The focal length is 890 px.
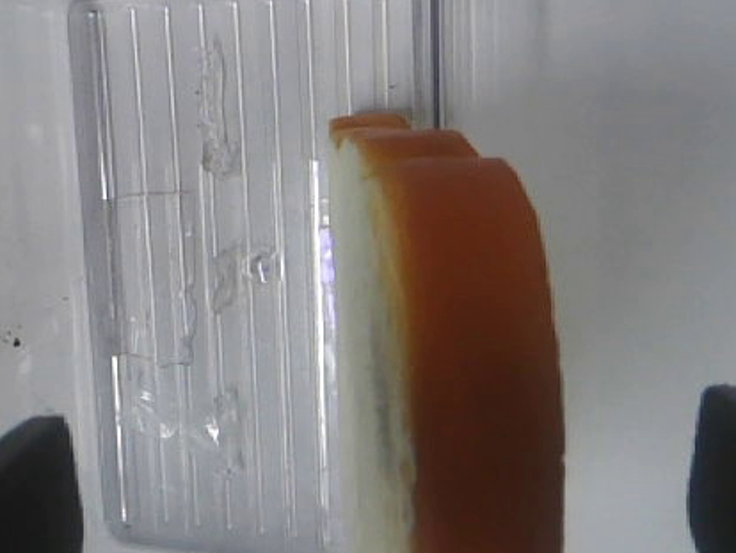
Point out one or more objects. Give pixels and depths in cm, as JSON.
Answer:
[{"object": "bread slice", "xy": [447, 409], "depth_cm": 11.0}]

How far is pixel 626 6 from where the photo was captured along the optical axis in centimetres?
21.8

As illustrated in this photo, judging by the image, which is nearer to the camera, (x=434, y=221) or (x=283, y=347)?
(x=434, y=221)

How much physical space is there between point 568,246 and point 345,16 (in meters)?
0.086

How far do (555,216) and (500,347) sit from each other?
0.425ft

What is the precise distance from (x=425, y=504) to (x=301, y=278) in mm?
149

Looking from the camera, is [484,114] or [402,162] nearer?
[402,162]

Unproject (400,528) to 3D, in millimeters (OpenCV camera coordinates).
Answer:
(4, 34, 124)

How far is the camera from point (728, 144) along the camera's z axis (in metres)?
0.216

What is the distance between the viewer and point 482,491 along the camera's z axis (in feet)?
0.362

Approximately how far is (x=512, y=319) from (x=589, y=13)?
137 millimetres

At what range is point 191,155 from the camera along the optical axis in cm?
26.0

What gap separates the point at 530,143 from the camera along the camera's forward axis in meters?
0.231

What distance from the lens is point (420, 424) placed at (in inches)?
4.39

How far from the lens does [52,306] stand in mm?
283

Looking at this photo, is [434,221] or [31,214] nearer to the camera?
[434,221]

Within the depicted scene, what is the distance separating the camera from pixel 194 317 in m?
0.269

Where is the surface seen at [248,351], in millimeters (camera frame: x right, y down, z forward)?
(-36, 22, 266)
